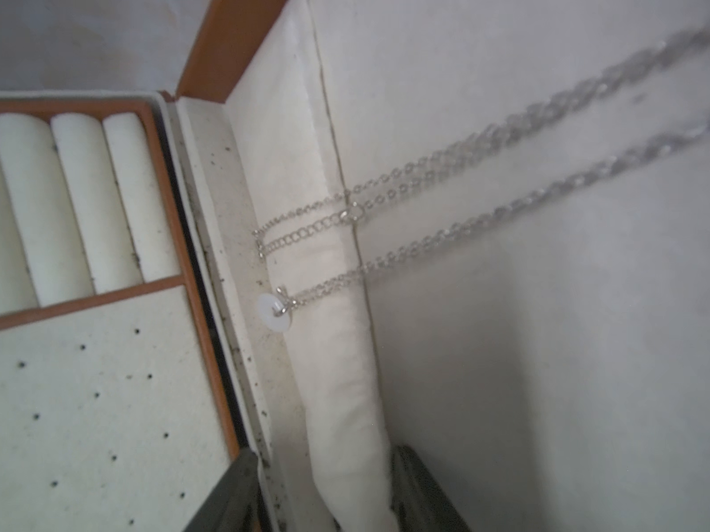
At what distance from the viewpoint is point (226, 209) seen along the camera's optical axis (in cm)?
10.5

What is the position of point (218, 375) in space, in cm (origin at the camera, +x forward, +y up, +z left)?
(10.1, -3.7, 5.0)

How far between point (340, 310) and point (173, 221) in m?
0.067

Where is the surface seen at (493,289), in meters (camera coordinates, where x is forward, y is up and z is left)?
(0.071, -0.005, -0.031)

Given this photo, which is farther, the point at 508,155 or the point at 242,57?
the point at 242,57

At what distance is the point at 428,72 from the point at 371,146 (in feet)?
0.065

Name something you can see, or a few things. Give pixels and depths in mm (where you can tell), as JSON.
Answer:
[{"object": "raised lid", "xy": [547, 367], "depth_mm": 67}, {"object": "chain", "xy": [455, 229]}, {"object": "small white disc", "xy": [269, 310], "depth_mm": 104}]

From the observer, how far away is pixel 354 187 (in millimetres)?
86

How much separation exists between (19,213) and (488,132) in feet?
0.423

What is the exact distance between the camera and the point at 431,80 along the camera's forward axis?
0.072m

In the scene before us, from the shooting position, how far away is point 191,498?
0.092 metres

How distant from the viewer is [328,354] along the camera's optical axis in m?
0.095

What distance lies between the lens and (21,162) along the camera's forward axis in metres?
0.081

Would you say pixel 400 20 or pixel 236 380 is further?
pixel 236 380

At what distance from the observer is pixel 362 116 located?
0.275 feet

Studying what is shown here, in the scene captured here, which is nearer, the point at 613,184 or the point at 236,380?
the point at 613,184

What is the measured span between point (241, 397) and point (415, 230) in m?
0.080

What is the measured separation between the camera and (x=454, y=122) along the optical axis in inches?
2.78
